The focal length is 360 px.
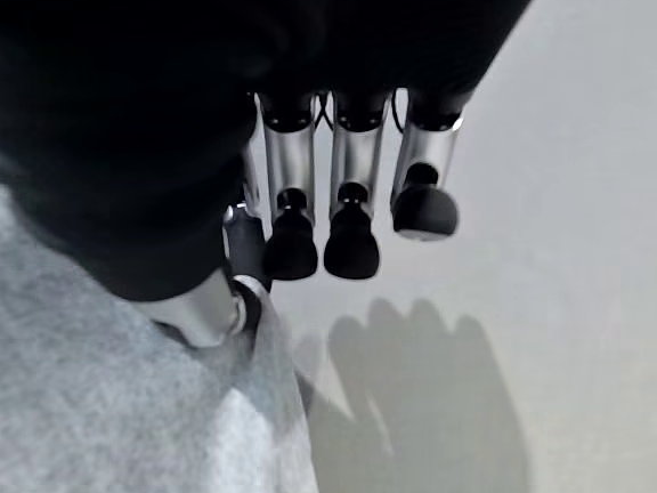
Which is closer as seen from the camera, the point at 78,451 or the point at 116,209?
the point at 116,209

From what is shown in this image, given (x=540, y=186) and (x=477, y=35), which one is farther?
(x=540, y=186)

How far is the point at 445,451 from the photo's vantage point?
202 mm

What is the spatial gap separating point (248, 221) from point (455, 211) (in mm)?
90

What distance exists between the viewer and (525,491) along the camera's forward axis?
0.627ft

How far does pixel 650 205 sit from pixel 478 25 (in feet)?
0.807

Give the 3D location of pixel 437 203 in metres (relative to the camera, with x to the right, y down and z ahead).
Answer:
(0.035, -0.014, 0.119)

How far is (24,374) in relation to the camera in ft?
0.398

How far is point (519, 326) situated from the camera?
0.729 feet

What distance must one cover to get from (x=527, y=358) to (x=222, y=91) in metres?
0.227

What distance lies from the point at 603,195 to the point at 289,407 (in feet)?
0.785

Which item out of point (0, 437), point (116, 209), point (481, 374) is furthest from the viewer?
point (481, 374)

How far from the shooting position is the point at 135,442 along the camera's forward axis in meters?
0.122

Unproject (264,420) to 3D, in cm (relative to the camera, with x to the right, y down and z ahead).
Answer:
(-2.6, 7.0, 14.0)

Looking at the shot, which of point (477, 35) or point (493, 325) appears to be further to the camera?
point (493, 325)

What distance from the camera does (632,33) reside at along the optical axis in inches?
10.91

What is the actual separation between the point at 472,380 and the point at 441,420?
0.097 feet

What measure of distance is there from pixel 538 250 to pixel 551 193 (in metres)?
0.042

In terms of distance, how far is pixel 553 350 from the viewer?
0.217m

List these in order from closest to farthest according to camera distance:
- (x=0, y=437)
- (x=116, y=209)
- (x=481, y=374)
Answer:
1. (x=116, y=209)
2. (x=0, y=437)
3. (x=481, y=374)

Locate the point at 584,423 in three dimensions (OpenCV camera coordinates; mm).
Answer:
(140, 97, 199)

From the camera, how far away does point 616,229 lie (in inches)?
9.33

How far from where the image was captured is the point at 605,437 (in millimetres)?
195
